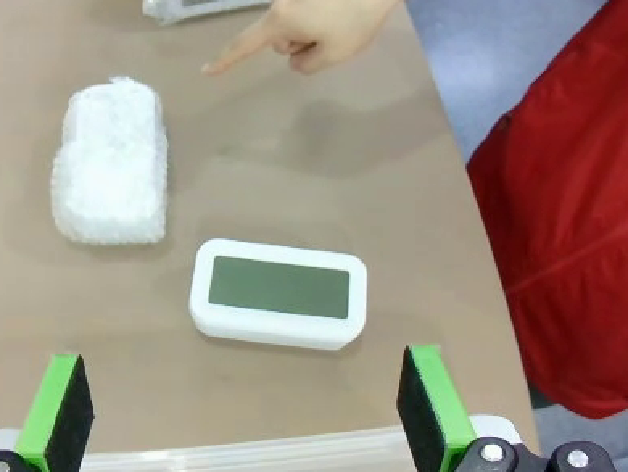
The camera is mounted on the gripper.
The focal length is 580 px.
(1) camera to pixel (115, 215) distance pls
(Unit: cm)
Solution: 44.1 centimeters
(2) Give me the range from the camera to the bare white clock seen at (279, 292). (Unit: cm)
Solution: 45.2 centimeters
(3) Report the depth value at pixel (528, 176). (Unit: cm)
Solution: 59.8 centimeters
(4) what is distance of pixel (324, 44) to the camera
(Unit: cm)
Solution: 43.1 centimeters
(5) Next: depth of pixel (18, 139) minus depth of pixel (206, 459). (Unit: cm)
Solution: 17.8 centimeters
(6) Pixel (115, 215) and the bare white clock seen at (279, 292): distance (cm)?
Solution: 14.2 centimeters
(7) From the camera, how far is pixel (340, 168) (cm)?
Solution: 56.2 centimeters
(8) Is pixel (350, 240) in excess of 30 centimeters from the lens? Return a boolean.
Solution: true
